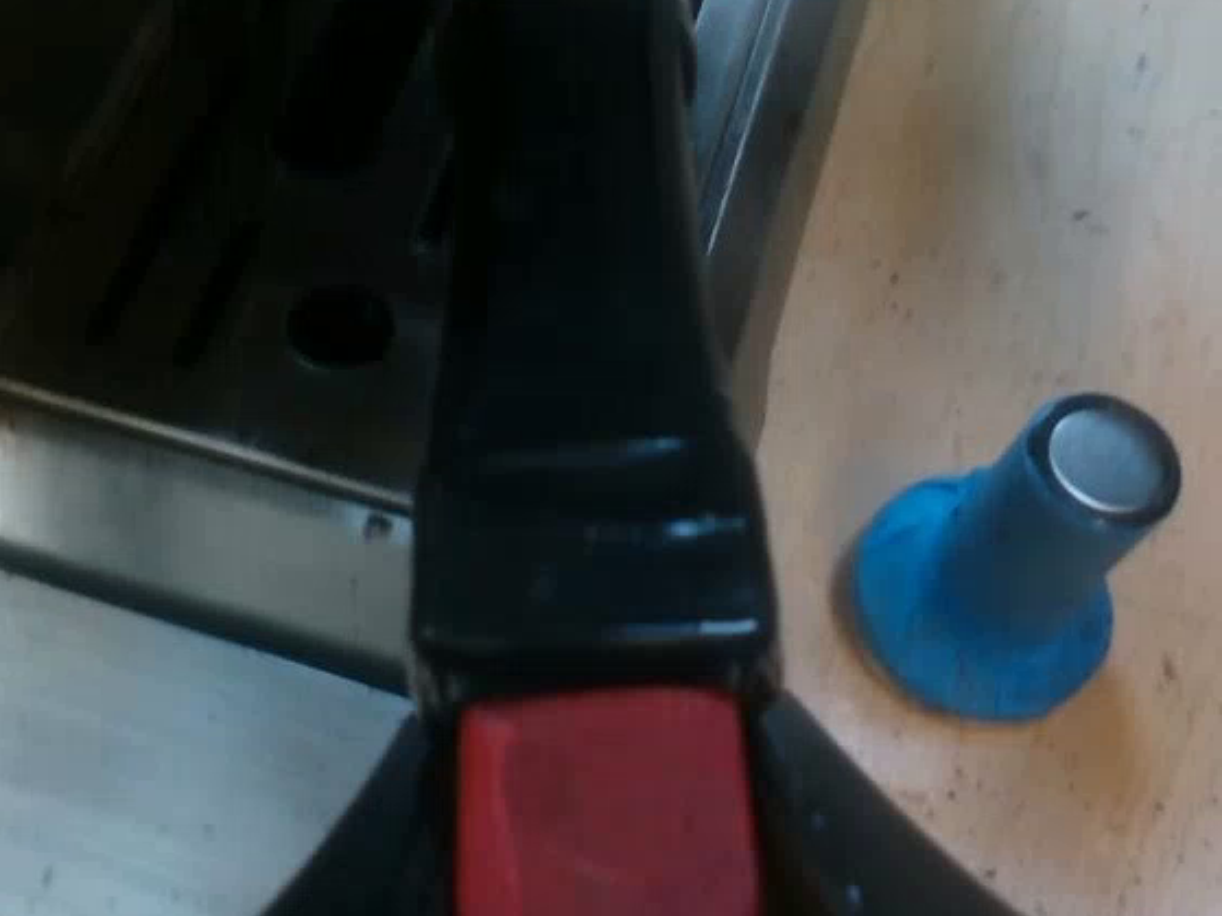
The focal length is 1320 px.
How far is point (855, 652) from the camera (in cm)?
26.9
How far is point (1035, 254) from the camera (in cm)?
31.0
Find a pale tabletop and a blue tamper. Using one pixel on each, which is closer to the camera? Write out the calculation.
Pale tabletop: at (1048, 184), depth ~ 31.9 cm
Blue tamper: at (1004, 576), depth ~ 23.0 cm
Depths: 23.0 < 31.9
Closer to the camera: blue tamper
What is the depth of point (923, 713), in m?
0.26
